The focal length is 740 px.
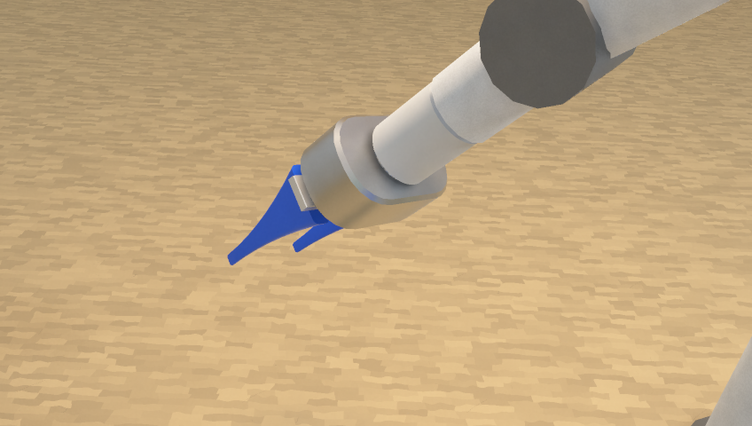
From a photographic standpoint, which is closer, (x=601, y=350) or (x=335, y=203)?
(x=335, y=203)

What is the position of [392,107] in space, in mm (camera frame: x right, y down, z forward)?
(29, -184, 1300)

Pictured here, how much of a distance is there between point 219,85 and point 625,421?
0.949 meters

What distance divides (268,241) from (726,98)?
3.992ft

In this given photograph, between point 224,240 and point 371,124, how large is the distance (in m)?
0.516

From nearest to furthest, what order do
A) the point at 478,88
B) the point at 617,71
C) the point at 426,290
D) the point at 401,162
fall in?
the point at 478,88 < the point at 401,162 < the point at 426,290 < the point at 617,71

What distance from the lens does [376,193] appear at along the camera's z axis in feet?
1.351

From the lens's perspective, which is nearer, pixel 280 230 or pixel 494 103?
pixel 494 103

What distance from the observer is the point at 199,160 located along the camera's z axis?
1.096 meters

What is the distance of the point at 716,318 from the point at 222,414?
541 mm

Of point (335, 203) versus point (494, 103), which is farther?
point (335, 203)

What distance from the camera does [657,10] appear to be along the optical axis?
1.005 ft

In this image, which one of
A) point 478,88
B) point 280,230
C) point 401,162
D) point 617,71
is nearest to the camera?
point 478,88

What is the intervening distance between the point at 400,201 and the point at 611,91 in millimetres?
1104

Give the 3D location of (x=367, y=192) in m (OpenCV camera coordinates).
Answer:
(-0.005, -0.011, 0.408)

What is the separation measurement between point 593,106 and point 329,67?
1.670ft

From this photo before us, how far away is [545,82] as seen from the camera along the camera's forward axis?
34.3 cm

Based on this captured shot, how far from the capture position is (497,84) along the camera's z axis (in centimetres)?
35.8

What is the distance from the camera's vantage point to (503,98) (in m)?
0.369

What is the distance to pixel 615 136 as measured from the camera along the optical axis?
1236mm

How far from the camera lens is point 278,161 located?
3.624ft

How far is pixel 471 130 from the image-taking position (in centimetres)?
38.8

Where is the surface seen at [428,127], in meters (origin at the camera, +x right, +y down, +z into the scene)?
(0.028, -0.046, 0.396)
